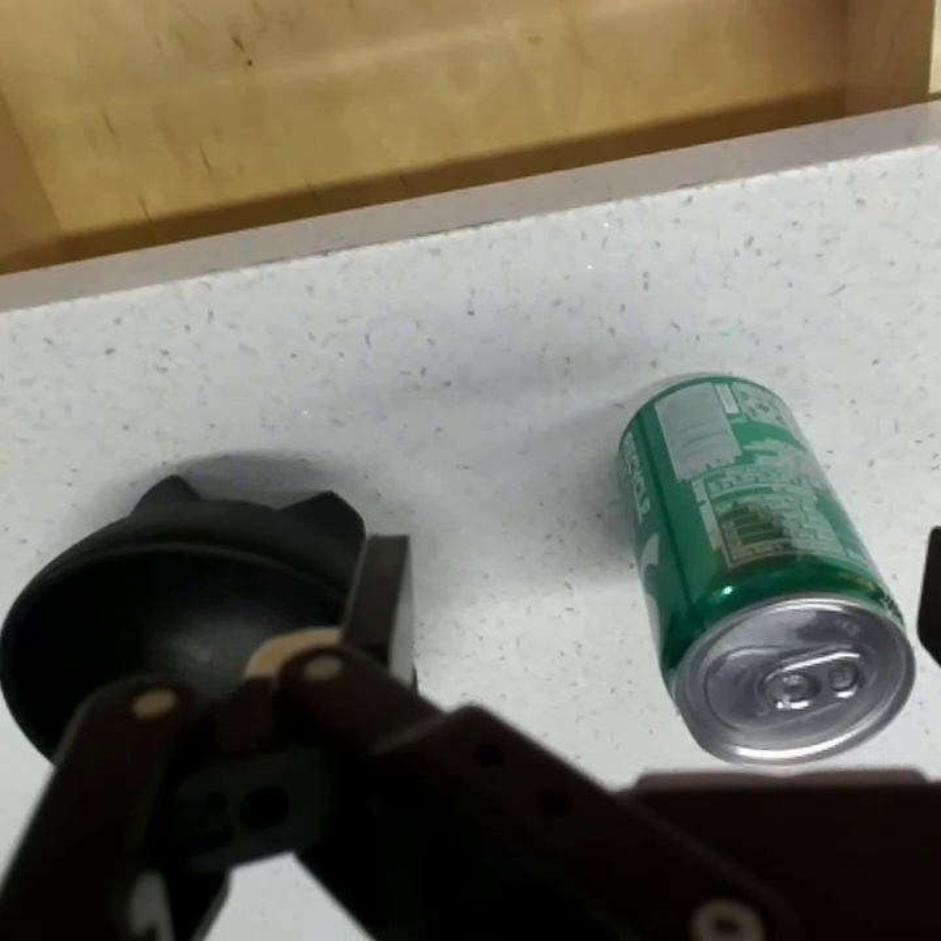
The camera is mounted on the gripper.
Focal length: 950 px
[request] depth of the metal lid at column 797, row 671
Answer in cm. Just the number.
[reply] 21.3
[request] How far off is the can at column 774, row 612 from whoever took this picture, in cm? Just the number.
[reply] 20.5
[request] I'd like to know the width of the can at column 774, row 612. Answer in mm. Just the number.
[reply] 53
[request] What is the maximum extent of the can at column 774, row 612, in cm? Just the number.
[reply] 10.9
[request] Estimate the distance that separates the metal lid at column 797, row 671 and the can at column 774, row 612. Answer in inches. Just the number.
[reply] 0.7
